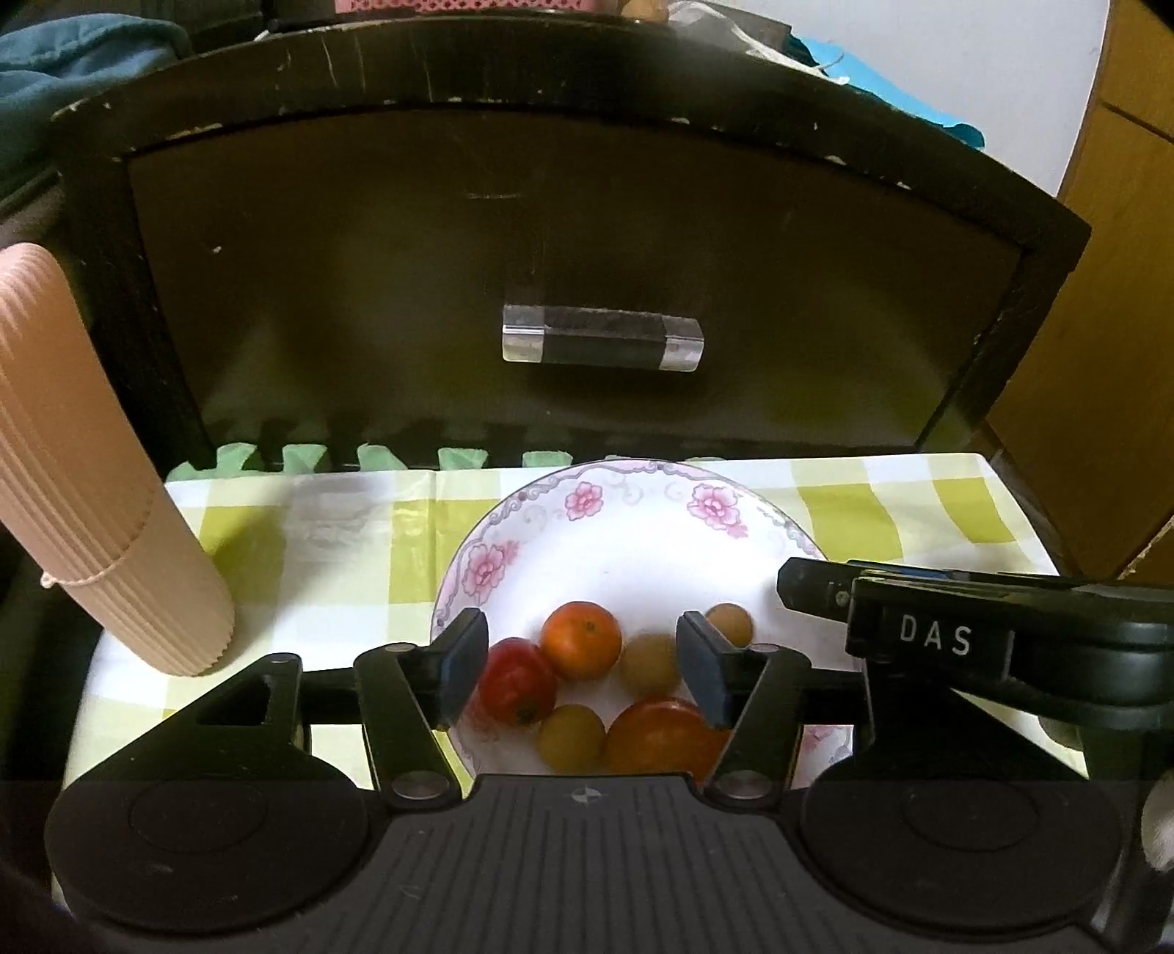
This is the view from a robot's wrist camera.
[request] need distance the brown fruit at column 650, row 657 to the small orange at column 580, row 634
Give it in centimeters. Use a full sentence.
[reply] A string stretched from the brown fruit at column 650, row 657 to the small orange at column 580, row 634 would measure 3.0cm.
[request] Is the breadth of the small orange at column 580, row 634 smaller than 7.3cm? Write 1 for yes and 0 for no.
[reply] 1
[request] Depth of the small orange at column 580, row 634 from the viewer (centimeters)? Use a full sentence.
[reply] The range from the camera to the small orange at column 580, row 634 is 20.8cm.
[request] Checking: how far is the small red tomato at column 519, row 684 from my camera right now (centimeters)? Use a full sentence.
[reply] Measured from the camera, the small red tomato at column 519, row 684 is 18.9cm away.
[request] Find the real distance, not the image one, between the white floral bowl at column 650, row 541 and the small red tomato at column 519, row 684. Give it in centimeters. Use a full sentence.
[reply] Measured in 3D, the distance from the white floral bowl at column 650, row 541 to the small red tomato at column 519, row 684 is 10.5cm.
